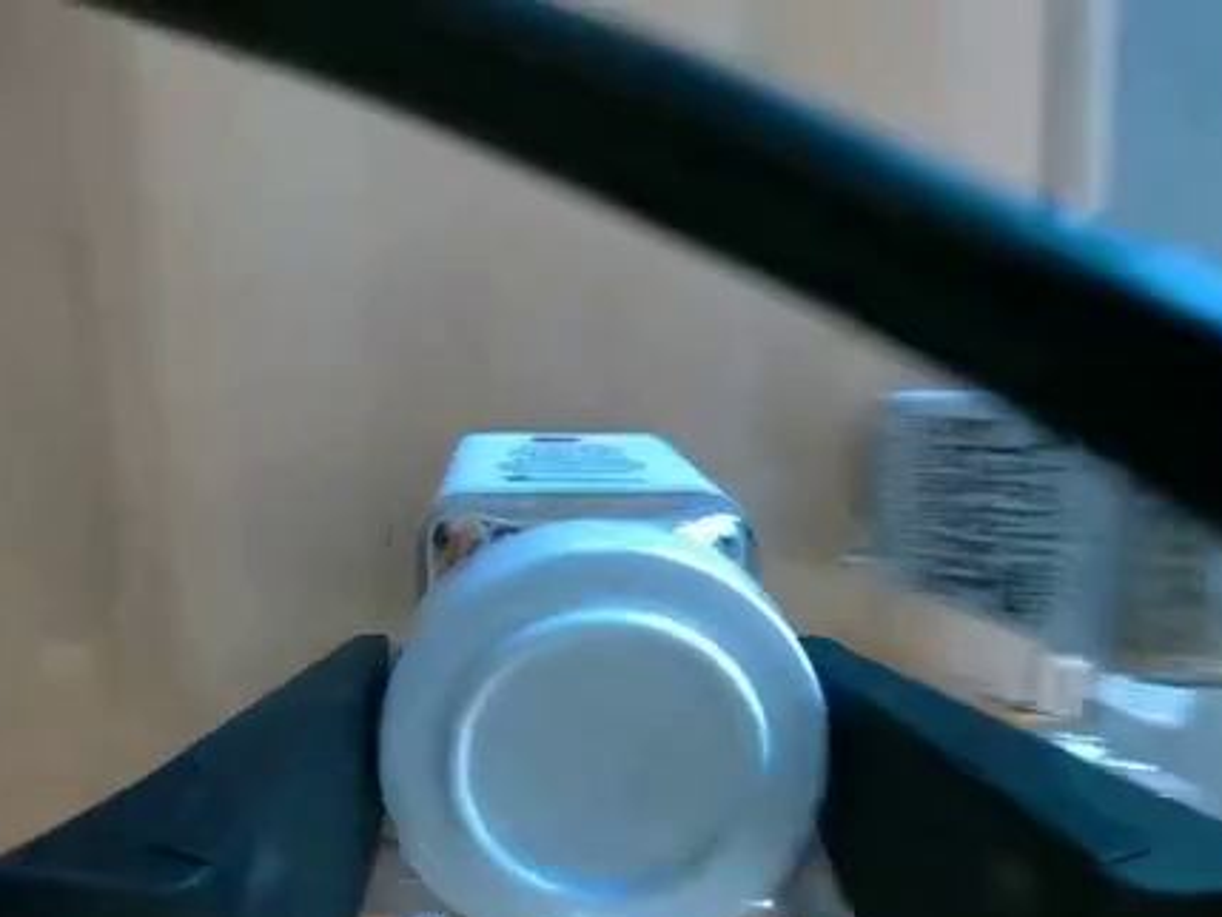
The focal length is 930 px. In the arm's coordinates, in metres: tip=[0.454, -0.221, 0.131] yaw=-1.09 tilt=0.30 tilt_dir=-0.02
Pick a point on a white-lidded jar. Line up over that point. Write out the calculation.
White-lidded jar: at (608, 707)
Where the gripper would land: (591, 673)
Gap right in the image ≈ -0.004 m
Gap up in the image ≈ 0.003 m
Image right, in the arm's axes = (cos(yaw), sin(yaw)) = (cos(-1.09), sin(-1.09)) = (0.462, -0.887)
Image up, in the arm's axes = (-sin(yaw), cos(yaw)) = (0.887, 0.462)
Move = gap right × image right + gap up × image up = -0.004 × (0.462, -0.887) + 0.003 × (0.887, 0.462) = (0.001, 0.005) m
New position = tip + move = (0.454, -0.221) + (0.001, 0.005) = (0.455, -0.216) m
Length of the move = √(0.001² + 0.005²) = 0.005 m
Lined up already (within 0.02 m)? 0.005 < 0.02, so yes
